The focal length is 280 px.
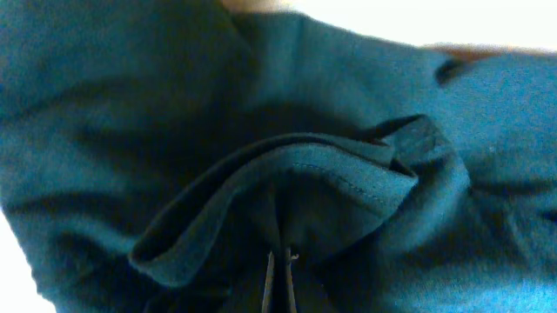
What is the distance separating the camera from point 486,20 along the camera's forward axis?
0.149 m

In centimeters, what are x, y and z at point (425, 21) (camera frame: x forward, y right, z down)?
(15.0, 7.8, -7.3)

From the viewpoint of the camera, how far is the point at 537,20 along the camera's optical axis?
0.483ft

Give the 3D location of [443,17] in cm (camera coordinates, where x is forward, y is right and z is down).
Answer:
(14.9, 8.7, -7.4)

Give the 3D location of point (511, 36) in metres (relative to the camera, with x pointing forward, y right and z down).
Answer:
(0.152, 0.126, -0.066)

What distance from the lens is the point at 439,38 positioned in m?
0.156

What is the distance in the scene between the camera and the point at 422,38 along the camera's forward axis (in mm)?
156

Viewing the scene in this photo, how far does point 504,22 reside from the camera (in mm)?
149

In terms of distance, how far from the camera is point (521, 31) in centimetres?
15.1

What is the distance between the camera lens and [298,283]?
0.217ft

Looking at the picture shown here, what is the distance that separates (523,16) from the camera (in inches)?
5.76

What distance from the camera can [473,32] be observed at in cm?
15.3
